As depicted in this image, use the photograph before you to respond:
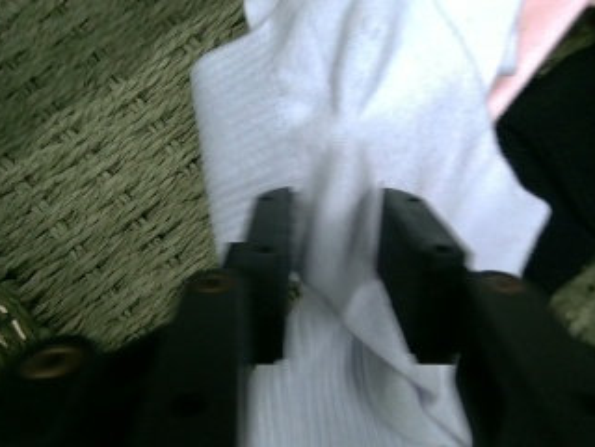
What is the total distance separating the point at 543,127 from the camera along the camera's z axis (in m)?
0.141

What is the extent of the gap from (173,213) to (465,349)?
114 millimetres

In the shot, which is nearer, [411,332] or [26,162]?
[411,332]

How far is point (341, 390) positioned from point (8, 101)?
0.487 ft

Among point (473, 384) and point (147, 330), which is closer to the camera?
point (473, 384)

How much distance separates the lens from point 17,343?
136mm

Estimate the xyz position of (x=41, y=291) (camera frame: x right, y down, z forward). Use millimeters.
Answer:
(-95, 25, 152)

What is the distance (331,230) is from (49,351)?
0.060 meters

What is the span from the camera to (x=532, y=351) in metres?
0.057

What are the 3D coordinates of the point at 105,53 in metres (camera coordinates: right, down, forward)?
(-0.068, -0.060, 0.144)

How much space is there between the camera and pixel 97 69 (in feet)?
0.476

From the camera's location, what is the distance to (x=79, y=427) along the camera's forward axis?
0.051 m

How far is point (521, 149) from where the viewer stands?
5.64 inches

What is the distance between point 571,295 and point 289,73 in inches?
5.72

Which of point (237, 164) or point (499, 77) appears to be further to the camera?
point (499, 77)

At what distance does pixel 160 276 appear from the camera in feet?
0.506

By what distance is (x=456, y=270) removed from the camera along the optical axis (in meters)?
0.073
